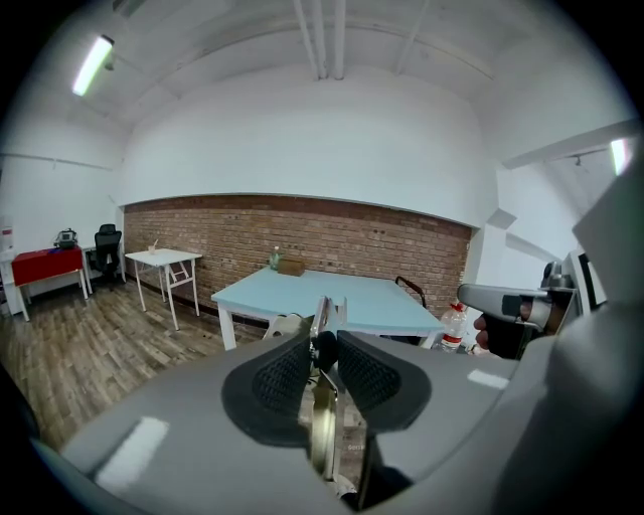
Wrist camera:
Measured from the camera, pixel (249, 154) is 116.5 centimetres away.
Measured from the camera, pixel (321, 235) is 136.9 centimetres away.
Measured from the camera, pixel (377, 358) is 6.6 centimetres away.
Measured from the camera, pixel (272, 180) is 119.2 centimetres away.
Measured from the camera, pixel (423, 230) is 129.2 centimetres away.
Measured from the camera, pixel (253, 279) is 100.3 centimetres away.
